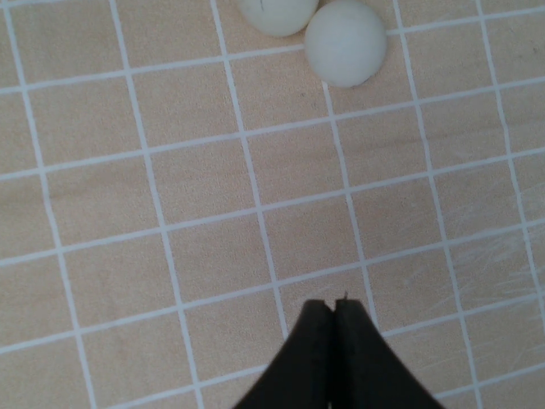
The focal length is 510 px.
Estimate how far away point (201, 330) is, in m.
0.253
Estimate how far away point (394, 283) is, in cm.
27.2
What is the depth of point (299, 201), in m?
0.263
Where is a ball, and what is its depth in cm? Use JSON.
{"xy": [345, 38], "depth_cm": 23.4}
